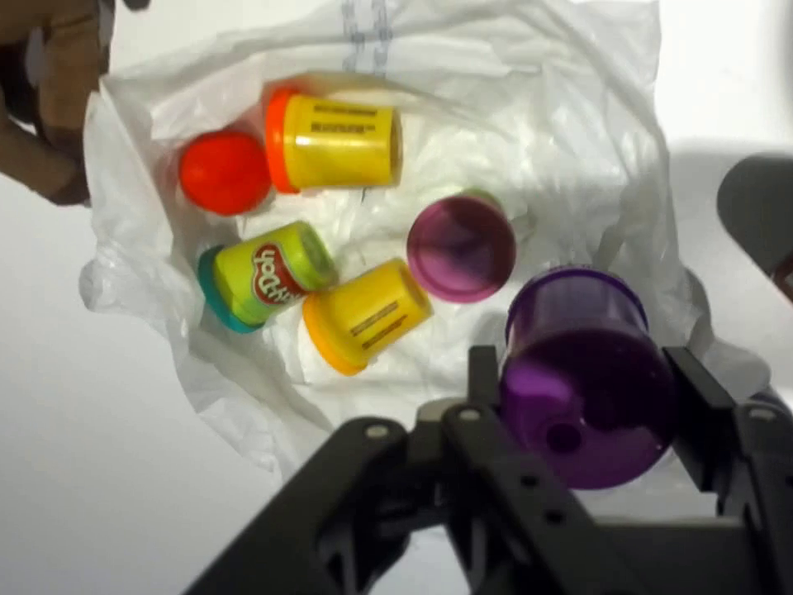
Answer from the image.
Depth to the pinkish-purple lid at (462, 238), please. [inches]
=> About 11.0 inches.
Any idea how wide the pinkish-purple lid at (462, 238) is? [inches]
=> My estimate is 2.0 inches.
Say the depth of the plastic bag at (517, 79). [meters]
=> 0.272 meters or so.
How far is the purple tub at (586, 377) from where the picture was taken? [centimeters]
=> Estimated at 15.0 centimeters.
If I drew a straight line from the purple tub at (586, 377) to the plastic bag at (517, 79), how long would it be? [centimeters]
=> Roughly 17.0 centimeters.
